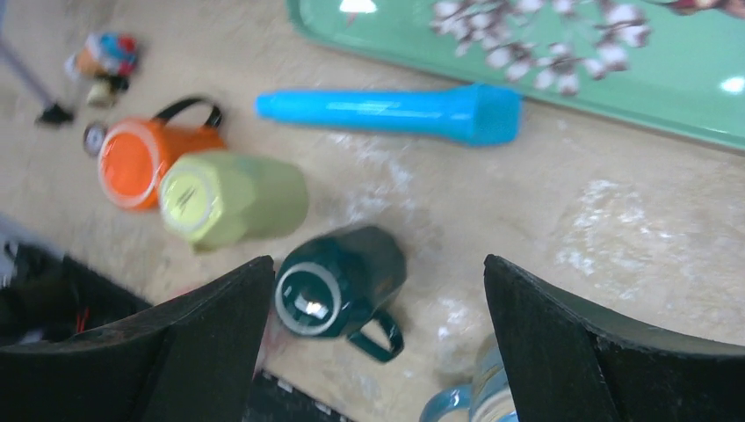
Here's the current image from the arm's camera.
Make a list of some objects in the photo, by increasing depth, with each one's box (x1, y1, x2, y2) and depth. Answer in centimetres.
light blue mug: [419, 342, 518, 422]; 22.8 cm
dark green mug: [274, 226, 407, 362]; 24.8 cm
green tray: [286, 0, 745, 149]; 27.4 cm
light green cup: [159, 149, 308, 251]; 27.4 cm
orange mug: [98, 97, 227, 210]; 32.9 cm
colorful toy figurine: [65, 33, 138, 107]; 40.3 cm

